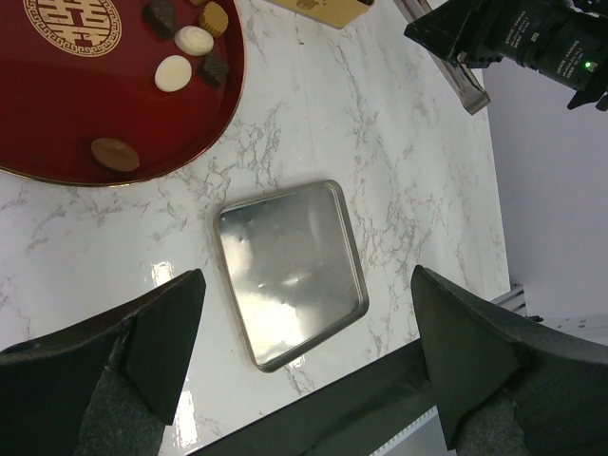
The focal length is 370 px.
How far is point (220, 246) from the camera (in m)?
0.379
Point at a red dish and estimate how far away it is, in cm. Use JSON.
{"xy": [68, 97], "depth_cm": 30.3}
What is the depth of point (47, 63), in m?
0.295
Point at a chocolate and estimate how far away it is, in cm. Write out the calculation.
Location: (165, 16)
Endpoints: (144, 20), (175, 20)
Span in pixels = 175 - 144 = 31 px
Physical span ≈ 2.8 cm
Depth = focal length · physical span / span in pixels = 370 · 2.8 / 31 = 33.4 cm
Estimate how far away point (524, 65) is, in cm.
36.5
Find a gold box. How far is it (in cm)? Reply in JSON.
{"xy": [334, 13], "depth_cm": 48.5}
